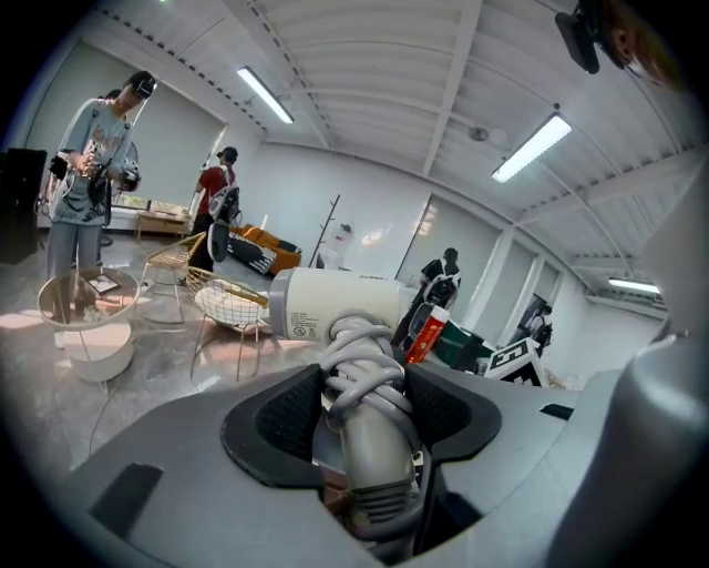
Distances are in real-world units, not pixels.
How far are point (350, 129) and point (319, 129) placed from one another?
1.743ft

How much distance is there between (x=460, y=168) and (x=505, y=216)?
1289 millimetres

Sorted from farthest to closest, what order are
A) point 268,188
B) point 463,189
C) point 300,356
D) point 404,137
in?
1. point 268,188
2. point 463,189
3. point 404,137
4. point 300,356

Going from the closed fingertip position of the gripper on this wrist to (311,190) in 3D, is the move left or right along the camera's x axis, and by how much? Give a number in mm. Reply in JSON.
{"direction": "left", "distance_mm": 964}

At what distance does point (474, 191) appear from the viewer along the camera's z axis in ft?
7.984

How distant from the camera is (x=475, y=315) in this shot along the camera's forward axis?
2839mm

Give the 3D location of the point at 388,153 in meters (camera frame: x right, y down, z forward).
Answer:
(0.516, -2.377, 2.597)

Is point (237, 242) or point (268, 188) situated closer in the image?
point (237, 242)

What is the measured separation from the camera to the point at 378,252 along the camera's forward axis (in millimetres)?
2963

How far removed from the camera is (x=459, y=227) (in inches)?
110.46

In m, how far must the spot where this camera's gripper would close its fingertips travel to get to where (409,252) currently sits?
3.061

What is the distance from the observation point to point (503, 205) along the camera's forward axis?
7.731 ft

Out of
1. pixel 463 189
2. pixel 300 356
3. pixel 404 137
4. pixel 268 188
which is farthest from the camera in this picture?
pixel 268 188

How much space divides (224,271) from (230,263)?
0.424 meters

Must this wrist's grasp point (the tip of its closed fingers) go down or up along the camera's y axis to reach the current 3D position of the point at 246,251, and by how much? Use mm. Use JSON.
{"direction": "up", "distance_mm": 634}

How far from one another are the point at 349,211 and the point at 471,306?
295.3 cm

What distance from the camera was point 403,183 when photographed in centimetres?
277.9

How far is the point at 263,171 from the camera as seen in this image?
310.2 centimetres

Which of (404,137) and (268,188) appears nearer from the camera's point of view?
(404,137)

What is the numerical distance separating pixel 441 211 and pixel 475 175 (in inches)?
34.49

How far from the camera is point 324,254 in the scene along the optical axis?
111.48 inches

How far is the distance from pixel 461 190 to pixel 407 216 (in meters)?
1.106

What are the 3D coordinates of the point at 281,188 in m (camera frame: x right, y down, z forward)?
(-1.654, -2.036, 3.100)

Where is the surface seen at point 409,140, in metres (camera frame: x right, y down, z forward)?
(0.748, -2.179, 2.038)

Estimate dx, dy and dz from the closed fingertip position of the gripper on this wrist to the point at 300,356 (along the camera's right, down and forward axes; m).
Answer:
(-0.537, 0.598, 1.280)

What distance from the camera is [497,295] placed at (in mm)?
2798

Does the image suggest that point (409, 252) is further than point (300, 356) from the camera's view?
Yes
